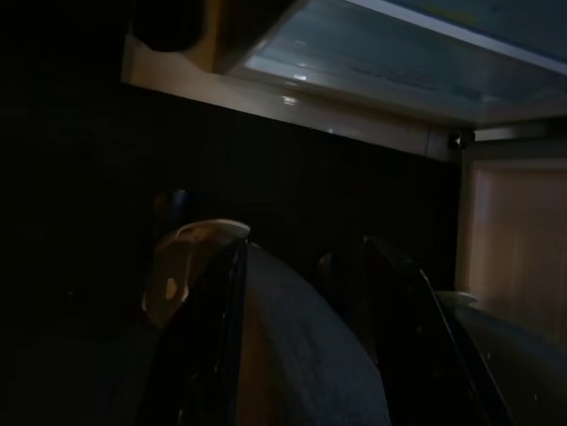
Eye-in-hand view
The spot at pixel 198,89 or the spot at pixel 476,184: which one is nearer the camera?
spot at pixel 198,89
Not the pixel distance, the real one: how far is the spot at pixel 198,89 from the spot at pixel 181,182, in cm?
14.9
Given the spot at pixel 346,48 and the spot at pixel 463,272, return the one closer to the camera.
spot at pixel 346,48
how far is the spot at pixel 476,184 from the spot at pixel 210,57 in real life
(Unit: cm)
52.2
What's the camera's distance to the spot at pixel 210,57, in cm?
62.3
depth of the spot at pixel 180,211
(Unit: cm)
59.5
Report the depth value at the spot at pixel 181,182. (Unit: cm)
60.9
